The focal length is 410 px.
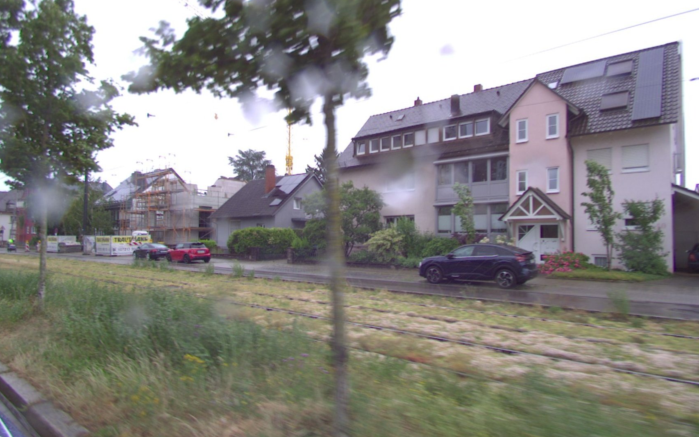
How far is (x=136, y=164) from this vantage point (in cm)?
4872

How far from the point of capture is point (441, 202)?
82.7 ft

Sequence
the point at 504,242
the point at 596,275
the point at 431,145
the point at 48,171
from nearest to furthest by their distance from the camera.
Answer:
the point at 48,171 < the point at 596,275 < the point at 504,242 < the point at 431,145

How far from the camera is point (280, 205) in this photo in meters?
35.9

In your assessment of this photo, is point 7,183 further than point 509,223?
No

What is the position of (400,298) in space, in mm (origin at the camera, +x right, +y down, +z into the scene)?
(1398, 2134, 11257)

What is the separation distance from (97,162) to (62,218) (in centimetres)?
5566

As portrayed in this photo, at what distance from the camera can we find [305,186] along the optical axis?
1525 inches

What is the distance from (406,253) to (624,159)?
1157 centimetres

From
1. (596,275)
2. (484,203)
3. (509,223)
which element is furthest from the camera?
(484,203)

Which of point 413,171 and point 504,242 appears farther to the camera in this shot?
point 413,171

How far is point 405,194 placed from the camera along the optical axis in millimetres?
27544

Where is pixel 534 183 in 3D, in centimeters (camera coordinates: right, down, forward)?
(968, -176, 2204)

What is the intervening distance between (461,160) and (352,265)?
28.5 feet

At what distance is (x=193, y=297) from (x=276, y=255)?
19853 mm

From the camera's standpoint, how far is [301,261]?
26662 mm

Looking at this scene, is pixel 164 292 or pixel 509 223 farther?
pixel 509 223

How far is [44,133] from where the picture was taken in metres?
6.89

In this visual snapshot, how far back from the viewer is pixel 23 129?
275 inches

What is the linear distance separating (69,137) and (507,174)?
21.8 m

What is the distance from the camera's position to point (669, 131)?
19.3 m

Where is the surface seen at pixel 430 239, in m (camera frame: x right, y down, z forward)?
(4.84, 1.21, 24.79)

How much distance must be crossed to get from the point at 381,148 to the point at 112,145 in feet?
76.0
